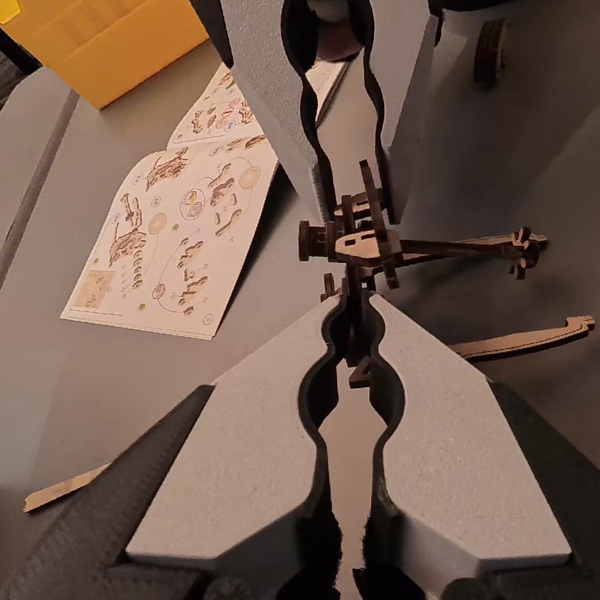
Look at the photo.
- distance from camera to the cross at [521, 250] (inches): 6
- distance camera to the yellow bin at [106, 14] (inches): 18
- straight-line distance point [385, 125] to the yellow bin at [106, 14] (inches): 16
